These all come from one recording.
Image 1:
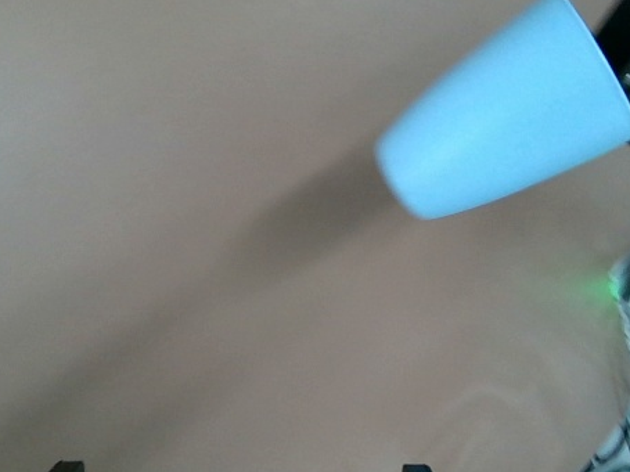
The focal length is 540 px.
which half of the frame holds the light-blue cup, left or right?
right
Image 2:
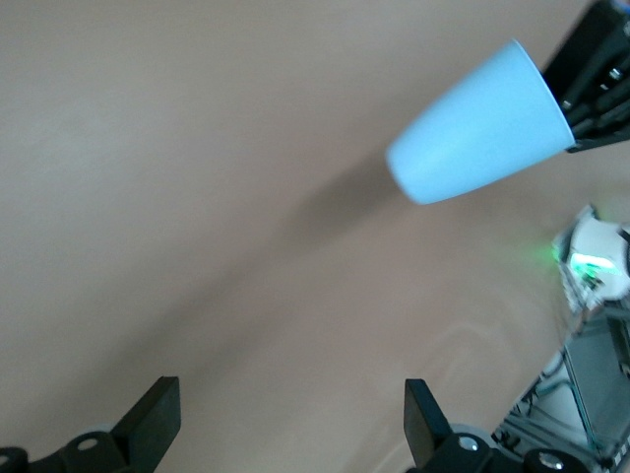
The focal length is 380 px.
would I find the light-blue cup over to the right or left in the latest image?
right
